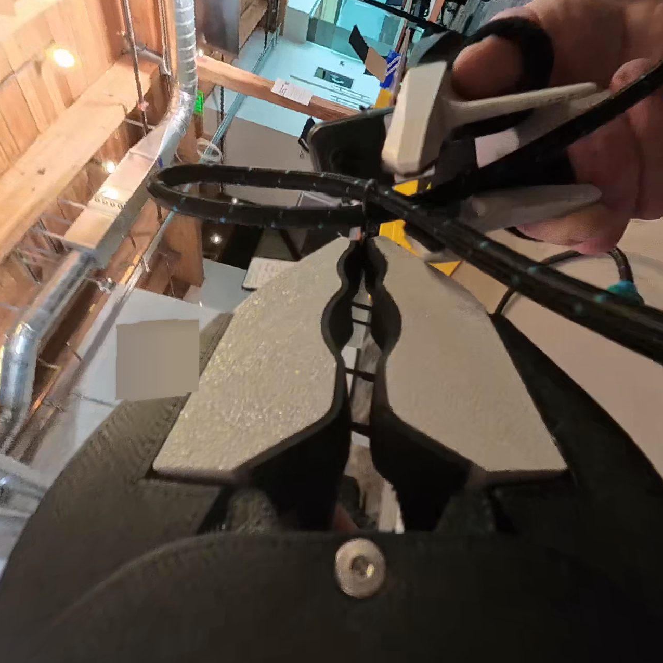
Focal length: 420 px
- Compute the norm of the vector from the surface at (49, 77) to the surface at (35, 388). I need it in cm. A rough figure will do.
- 262 cm.
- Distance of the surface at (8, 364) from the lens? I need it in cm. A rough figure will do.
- 323 cm.
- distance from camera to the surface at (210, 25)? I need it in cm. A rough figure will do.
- 419 cm.
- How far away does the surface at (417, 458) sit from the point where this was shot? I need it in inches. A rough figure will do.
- 3 in.
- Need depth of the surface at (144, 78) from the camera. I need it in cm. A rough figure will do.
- 412 cm.
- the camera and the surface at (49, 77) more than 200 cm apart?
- Yes.
